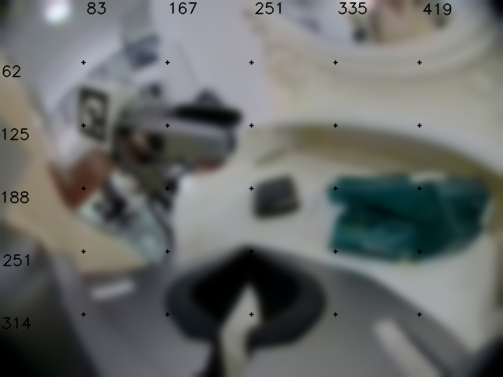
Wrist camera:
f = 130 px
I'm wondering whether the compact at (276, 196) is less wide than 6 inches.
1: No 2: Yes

2: Yes

